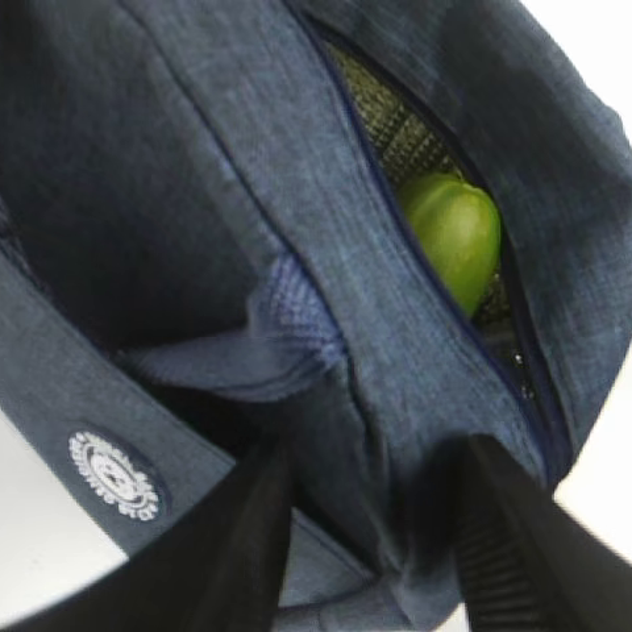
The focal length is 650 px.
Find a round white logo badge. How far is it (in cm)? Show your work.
Position in the image: (103, 464)
Endpoints: (73, 436), (155, 518)
Size in the image = sqrt((155 - 73)^2 + (518 - 436)^2) = 116 px
True size: about 3.1 cm
Distance = focal length * true size / size in the image = 650 * 3.1 / 116 = 17.4 cm
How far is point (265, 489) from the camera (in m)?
0.094
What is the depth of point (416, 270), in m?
0.114
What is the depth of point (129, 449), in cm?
15.4
